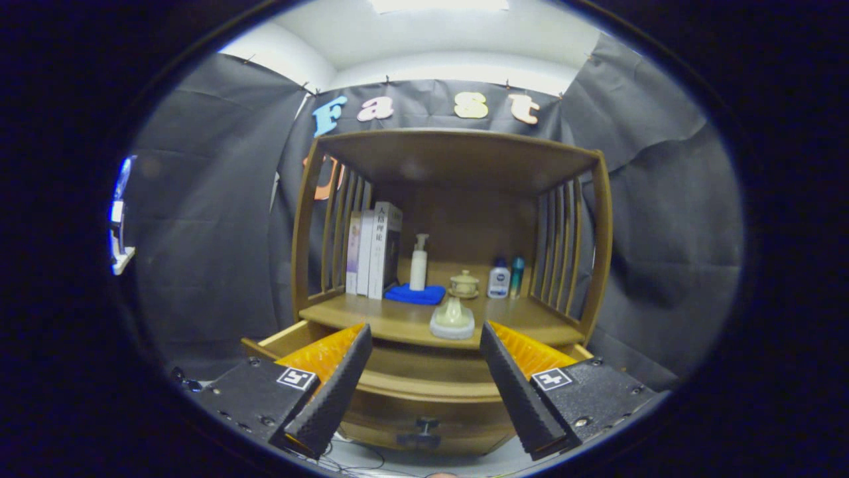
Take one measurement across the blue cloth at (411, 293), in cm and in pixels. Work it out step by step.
Actual span: about 14.5 cm
Endpoints: (387, 292), (444, 295)
Span in pixels = sqrt((444 - 387)^2 + (295 - 292)^2) = 57 px
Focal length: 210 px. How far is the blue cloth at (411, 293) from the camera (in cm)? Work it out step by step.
Depth = focal length * actual span / span in pixels = 210 * 14.5 / 57 = 53.4 cm
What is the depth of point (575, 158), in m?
0.327
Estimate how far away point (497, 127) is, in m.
1.070
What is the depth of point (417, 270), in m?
0.607
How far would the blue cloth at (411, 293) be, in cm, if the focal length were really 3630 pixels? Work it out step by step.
Depth = focal length * actual span / span in pixels = 3630 * 14.5 / 57 = 923.4 cm
